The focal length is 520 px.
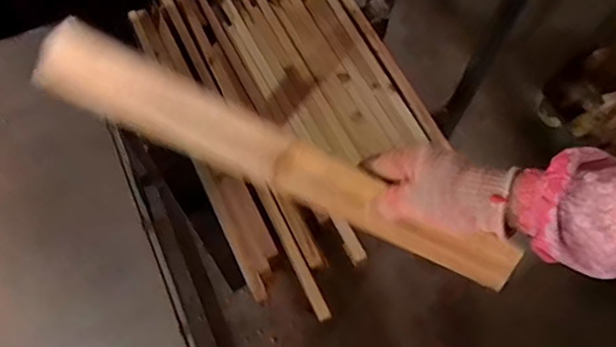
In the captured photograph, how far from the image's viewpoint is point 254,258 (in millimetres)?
722

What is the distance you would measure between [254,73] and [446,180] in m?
0.53

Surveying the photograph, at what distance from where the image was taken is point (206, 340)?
3.160 ft

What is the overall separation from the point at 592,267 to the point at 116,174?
49.4 cm

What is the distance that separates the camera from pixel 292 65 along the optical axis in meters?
0.90

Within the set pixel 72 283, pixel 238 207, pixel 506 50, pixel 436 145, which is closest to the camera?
pixel 72 283

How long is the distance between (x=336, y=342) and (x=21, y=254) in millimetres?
826

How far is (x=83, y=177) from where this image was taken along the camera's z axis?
1.966ft

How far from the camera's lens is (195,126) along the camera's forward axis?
47.9 centimetres

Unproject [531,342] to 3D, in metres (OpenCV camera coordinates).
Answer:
(0.504, 0.381, 1.177)

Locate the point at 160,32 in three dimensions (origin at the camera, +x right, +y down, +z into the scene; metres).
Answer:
(-0.247, -0.235, 0.865)

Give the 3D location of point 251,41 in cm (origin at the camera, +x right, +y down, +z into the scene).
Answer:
(-10.0, -23.4, 91.8)

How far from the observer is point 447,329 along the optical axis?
1234 mm

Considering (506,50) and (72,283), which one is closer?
(72,283)

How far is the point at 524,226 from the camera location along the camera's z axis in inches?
17.11

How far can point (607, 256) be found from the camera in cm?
39.9

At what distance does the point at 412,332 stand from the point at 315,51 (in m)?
0.72

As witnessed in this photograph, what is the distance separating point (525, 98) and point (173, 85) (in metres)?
1.20

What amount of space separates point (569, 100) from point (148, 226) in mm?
1095

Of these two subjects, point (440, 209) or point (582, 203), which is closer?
point (582, 203)

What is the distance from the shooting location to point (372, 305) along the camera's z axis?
4.120ft

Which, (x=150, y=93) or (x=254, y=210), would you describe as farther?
(x=254, y=210)

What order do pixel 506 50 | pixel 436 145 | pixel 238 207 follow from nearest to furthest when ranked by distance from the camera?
pixel 238 207 → pixel 436 145 → pixel 506 50
